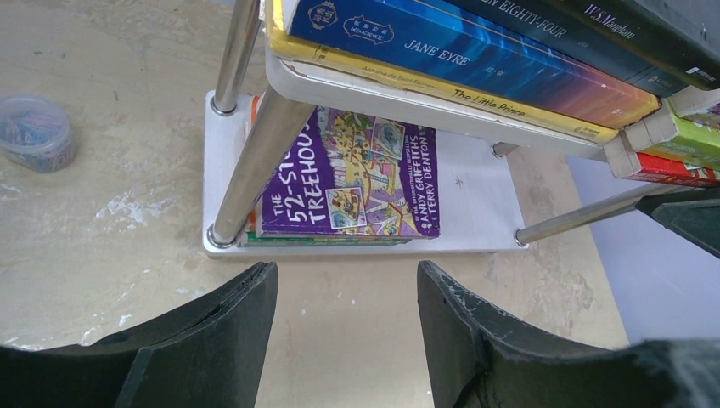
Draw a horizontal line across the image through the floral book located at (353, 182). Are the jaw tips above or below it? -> below
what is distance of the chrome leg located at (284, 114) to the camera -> 181 mm
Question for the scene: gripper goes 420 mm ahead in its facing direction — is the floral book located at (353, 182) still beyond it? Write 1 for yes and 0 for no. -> 0
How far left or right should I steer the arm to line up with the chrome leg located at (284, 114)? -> 33 mm to the left
